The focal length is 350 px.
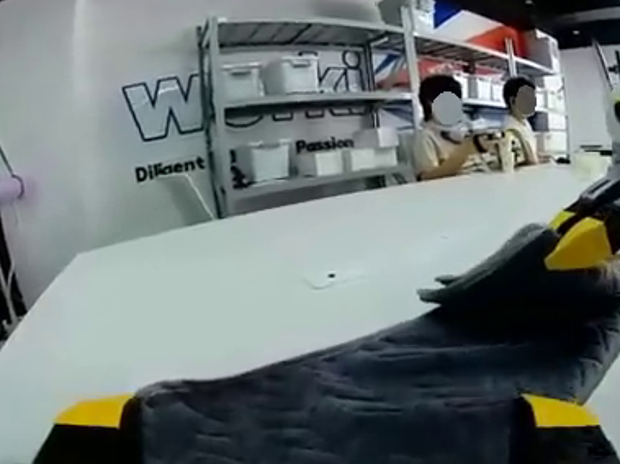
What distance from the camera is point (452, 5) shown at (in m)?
3.560

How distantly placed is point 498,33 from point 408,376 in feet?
18.244

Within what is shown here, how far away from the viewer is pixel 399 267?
0.446m

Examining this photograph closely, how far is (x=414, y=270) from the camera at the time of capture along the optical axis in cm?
42.9

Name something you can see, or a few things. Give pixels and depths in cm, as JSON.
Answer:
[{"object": "white table", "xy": [236, 291], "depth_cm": 43.9}, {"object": "grey towel", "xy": [367, 422], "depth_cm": 18.0}]

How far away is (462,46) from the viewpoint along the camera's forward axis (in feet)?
9.717

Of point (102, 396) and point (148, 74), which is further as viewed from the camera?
point (148, 74)

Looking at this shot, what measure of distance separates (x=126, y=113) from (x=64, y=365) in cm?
263.8

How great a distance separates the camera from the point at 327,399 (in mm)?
205

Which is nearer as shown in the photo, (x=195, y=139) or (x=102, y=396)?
(x=102, y=396)

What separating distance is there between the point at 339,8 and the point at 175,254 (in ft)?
10.973

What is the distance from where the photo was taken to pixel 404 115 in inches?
137.77

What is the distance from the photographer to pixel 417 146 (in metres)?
1.799

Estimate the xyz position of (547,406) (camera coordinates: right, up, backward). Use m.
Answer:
(0.071, -0.053, -0.077)

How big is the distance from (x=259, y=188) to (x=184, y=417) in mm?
2206

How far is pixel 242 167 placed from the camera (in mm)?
2562

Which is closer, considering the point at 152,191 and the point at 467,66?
the point at 152,191

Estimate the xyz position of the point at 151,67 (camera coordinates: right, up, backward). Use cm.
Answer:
(-132.6, 134.5, -239.7)
